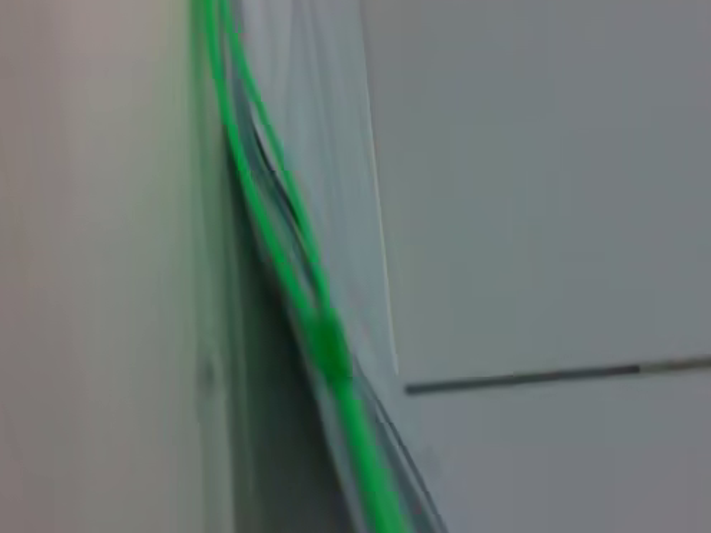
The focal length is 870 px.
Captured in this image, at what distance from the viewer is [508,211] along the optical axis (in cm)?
49.0

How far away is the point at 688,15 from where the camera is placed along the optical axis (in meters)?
0.50

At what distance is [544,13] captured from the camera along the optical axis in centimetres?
52.5

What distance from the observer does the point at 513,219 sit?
0.49 metres

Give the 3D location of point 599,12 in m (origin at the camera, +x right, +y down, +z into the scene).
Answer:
(0.145, -0.151, 0.516)

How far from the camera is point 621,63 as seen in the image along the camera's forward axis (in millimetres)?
502

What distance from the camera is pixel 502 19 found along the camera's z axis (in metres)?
0.53

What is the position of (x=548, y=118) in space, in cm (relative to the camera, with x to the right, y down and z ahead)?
(11.1, -8.6, 50.3)

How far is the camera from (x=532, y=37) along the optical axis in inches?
20.48

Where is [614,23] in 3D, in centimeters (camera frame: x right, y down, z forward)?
(15.2, -14.3, 51.2)

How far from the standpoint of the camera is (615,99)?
1.630ft

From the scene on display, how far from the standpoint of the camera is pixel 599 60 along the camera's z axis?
19.93 inches
